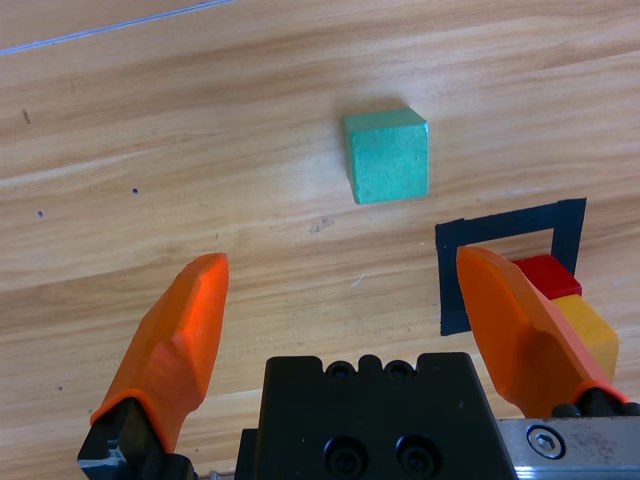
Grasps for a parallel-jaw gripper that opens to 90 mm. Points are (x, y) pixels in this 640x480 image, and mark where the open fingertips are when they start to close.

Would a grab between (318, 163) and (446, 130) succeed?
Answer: Yes

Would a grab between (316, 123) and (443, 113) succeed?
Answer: Yes

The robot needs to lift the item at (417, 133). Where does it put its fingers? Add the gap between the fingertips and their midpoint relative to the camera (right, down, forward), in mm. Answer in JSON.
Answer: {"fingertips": [[328, 156], [433, 143]], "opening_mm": 62, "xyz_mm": [36, -55, 231]}

